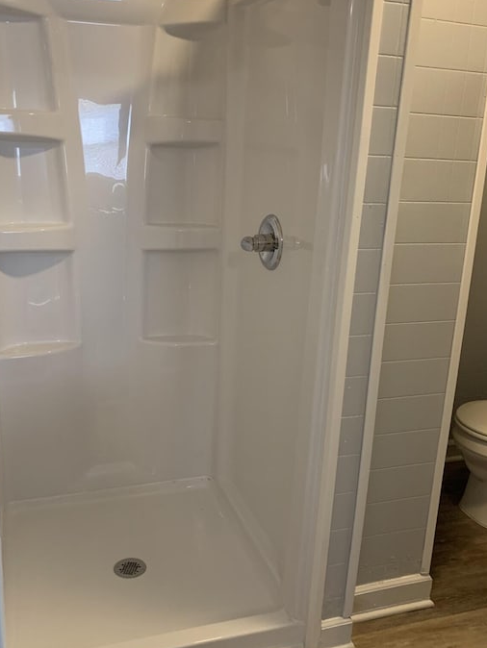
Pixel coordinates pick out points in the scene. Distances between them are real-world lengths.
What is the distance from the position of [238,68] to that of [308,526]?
1399mm

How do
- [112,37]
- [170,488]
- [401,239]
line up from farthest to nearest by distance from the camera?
1. [170,488]
2. [112,37]
3. [401,239]

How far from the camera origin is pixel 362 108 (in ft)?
4.55

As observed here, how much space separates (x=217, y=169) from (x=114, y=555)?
1.29 metres

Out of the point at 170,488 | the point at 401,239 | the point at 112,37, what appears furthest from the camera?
the point at 170,488

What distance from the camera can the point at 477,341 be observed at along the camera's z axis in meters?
2.74

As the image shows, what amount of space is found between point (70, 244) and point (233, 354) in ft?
2.19

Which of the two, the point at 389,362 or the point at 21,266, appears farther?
the point at 21,266

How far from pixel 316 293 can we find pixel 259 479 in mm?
761

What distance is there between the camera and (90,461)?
2.32m

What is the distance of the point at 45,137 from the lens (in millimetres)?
1989

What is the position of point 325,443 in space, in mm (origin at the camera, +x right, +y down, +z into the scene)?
(200, 291, 1610)

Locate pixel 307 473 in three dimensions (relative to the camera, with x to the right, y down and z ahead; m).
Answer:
(0.16, 0.38, 1.68)

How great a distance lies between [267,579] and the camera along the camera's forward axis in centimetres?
195

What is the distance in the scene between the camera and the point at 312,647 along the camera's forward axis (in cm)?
175

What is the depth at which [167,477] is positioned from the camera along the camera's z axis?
242 cm

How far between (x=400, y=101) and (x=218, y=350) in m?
1.15

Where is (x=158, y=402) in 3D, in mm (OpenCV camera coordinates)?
(-305, 280, 2339)

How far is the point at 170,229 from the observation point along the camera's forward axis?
2.19m

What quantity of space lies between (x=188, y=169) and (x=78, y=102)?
1.35 ft

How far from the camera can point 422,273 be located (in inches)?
65.0

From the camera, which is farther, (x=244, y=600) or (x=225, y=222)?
(x=225, y=222)
